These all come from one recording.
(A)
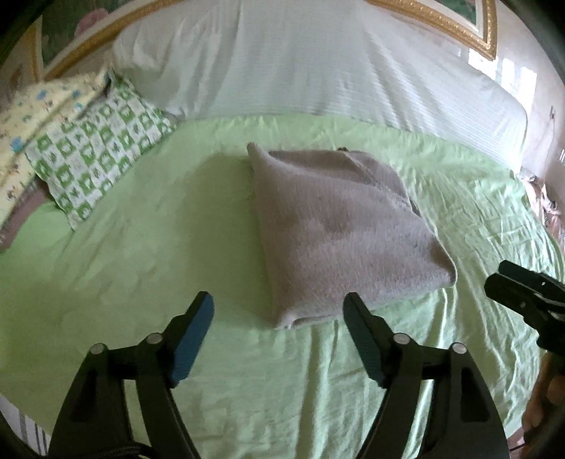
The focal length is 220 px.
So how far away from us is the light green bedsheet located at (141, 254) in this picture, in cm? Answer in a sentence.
From the lens, the light green bedsheet located at (141, 254) is about 28.6 centimetres away.
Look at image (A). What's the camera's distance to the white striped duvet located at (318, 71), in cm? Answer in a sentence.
The white striped duvet located at (318, 71) is at a depth of 39.6 centimetres.
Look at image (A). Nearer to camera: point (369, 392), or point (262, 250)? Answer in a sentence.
Between point (262, 250) and point (369, 392), the nearer to the camera turns out to be point (369, 392).
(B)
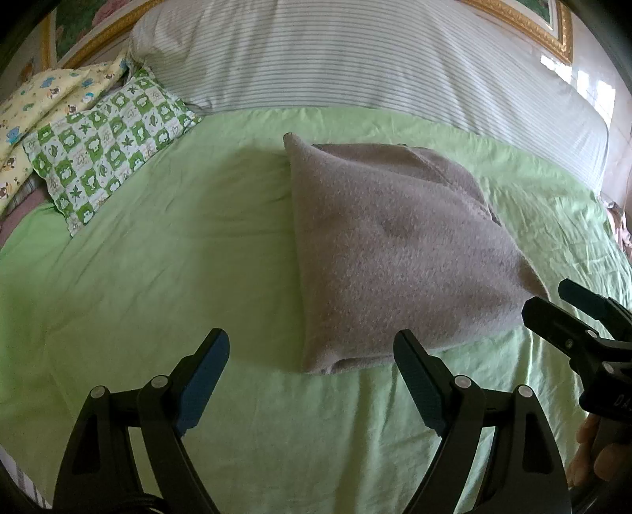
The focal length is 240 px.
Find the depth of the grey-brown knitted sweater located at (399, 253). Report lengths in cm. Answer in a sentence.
As far as I can tell, the grey-brown knitted sweater located at (399, 253) is 18.2 centimetres from the camera.
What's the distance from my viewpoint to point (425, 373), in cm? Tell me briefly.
Measured from the camera, point (425, 373) is 7.7 centimetres away.
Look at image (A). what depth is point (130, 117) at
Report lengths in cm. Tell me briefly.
Along the camera's viewing axis, point (130, 117) is 37.0 centimetres out.
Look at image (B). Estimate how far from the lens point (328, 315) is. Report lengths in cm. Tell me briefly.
The camera depth at point (328, 315) is 16.5 centimetres.
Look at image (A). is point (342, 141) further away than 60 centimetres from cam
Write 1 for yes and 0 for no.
0
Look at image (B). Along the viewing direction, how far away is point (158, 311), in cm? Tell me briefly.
The image puts point (158, 311) at a depth of 20.6 centimetres.
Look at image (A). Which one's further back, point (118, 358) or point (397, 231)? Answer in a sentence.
When point (118, 358) and point (397, 231) are compared by camera distance, the farther is point (397, 231).
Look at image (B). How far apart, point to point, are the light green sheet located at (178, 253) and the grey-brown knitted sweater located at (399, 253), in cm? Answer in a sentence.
The distance of the light green sheet located at (178, 253) from the grey-brown knitted sweater located at (399, 253) is about 23.5 centimetres.
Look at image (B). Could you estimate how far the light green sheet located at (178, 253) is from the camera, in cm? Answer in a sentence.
The light green sheet located at (178, 253) is at a depth of 25.2 centimetres.
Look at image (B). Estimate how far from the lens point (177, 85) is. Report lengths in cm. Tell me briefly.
In camera coordinates, point (177, 85) has a depth of 35.8 centimetres.
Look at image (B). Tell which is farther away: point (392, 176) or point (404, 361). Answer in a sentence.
Between point (392, 176) and point (404, 361), the more distant from the lens is point (392, 176).
